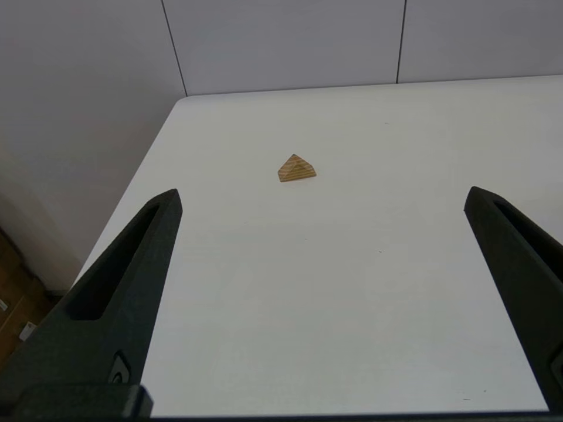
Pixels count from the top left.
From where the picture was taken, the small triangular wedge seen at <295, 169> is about 49.4 centimetres away.
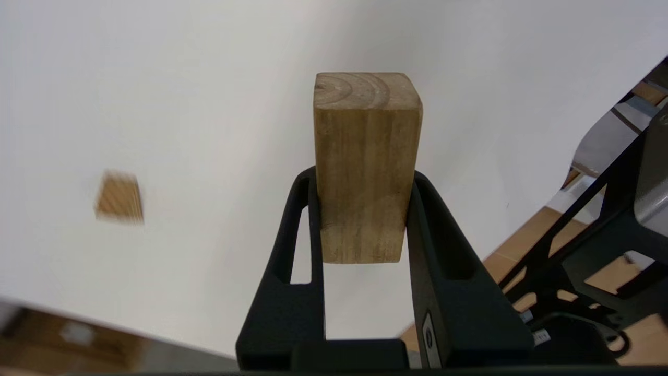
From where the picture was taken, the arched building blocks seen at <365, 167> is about 9.7 centimetres away.
